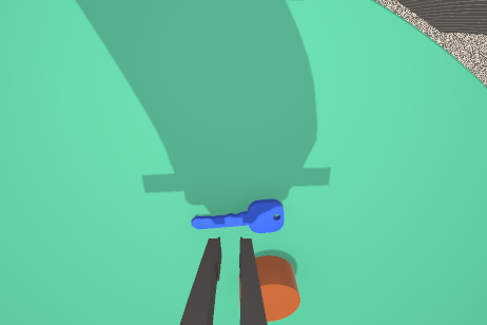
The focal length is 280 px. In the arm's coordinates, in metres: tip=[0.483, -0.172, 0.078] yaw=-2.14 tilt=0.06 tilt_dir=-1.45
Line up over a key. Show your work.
Key: pixel (251, 217)
Going straight down, the gripper lands at: (231, 221)
Gap right in the picture ≈ 0.011 m
Gap up in the picture ≈ 0.002 m
Picture right, in the arm's axes = (cos(yaw), sin(yaw)) = (cos(-2.14), sin(-2.14)) = (-0.539, -0.842)
Picture up, in the arm's axes = (-sin(yaw), cos(yaw)) = (0.842, -0.539)
Move = gap right * picture right + gap up * picture up = 0.011 * (-0.539, -0.842) + 0.002 * (0.842, -0.539) = (-0.004, -0.010) m
Target = tip + move = (0.483, -0.172) + (-0.004, -0.010) = (0.479, -0.182) m
Distance to move = sqrt((-0.004)^2 + (-0.010)^2) = 0.011 m
Lined up to begin with (within 0.02 m)? 0.011 < 0.02, so yes
